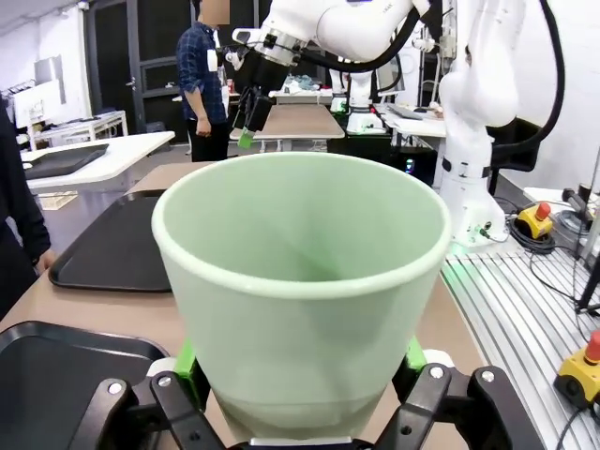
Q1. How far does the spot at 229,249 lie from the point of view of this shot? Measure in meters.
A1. That's 0.125 meters.

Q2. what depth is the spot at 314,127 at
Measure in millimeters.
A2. 1826 millimeters from the camera.

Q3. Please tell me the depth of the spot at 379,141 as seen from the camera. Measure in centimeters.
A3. Looks like 171.6 centimeters.

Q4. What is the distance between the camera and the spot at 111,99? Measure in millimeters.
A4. The camera is 4370 millimeters from the spot at 111,99.

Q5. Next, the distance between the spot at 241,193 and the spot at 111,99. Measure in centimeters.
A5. roughly 549.4 centimeters

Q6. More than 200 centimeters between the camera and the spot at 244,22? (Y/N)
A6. Y

